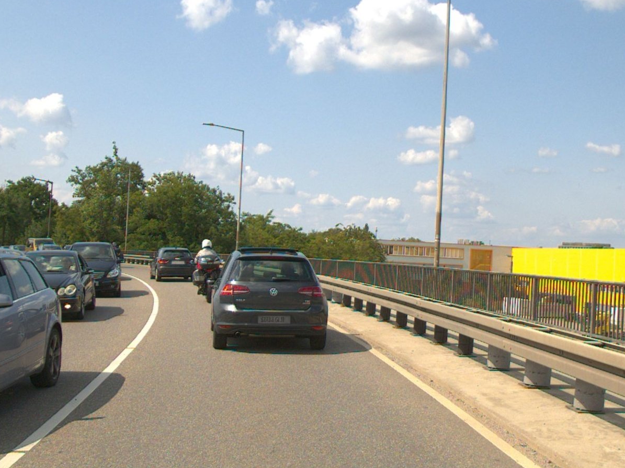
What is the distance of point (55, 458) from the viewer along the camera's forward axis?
6.15 meters

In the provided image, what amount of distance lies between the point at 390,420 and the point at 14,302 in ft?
11.6

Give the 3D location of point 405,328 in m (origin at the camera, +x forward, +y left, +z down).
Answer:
(15.48, -1.69, 1.65)

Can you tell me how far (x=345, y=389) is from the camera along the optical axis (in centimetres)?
933

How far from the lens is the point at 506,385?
30.2 feet

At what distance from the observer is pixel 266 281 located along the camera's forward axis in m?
11.7

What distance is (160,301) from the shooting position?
2371 centimetres

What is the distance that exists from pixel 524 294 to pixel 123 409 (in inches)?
426

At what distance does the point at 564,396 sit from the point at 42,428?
5.03 metres

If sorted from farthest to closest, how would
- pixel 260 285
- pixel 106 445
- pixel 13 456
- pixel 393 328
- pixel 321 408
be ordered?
pixel 393 328 → pixel 260 285 → pixel 321 408 → pixel 106 445 → pixel 13 456

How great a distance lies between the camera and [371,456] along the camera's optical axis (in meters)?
6.35

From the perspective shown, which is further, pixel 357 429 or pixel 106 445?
pixel 357 429

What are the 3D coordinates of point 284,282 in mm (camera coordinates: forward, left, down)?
(11788, 396, 642)

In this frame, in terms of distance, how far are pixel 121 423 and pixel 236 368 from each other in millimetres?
3367

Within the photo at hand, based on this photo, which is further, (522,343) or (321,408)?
(522,343)

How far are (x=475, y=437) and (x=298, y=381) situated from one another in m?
3.17

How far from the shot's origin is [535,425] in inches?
282

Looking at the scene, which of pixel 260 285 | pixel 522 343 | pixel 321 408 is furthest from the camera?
pixel 260 285

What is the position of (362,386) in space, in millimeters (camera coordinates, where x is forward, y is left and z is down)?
(9601, -574, 1659)

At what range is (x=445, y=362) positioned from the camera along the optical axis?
1109cm

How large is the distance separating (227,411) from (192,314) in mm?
11263

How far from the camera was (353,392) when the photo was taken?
929 cm
